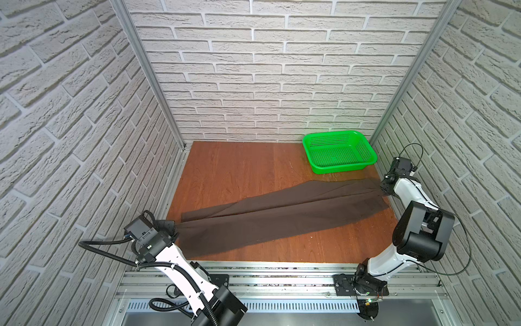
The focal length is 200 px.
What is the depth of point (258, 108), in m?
1.09
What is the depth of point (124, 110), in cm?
75.6
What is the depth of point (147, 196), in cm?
91.1
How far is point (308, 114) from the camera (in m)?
1.12
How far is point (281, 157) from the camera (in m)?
1.20
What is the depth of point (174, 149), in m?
1.20
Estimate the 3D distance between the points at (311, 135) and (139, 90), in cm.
90.8
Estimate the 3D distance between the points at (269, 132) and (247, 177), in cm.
32.5
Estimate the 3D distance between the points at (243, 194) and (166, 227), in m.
0.42
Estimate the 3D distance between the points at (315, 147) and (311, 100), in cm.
29.3
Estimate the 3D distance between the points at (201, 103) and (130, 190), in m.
0.55
